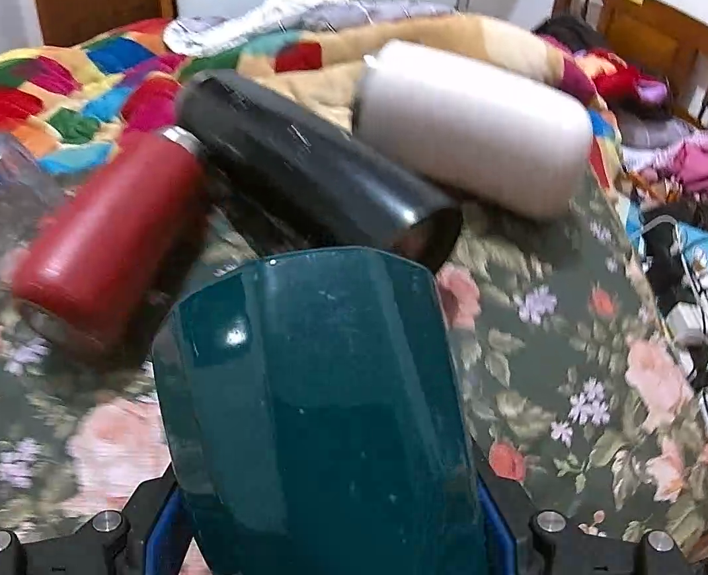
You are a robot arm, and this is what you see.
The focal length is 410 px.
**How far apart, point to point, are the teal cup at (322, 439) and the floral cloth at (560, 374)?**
160 millimetres

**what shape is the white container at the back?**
a rounded cylinder

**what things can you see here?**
teal object, red bottle, black cylinder, white container, floral cloth, colorful patchwork blanket, gripper

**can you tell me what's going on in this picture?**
a gripper is holding a shiny teal object over a bed with a floral cover, where a few bottle-like containers are lying on their sides.

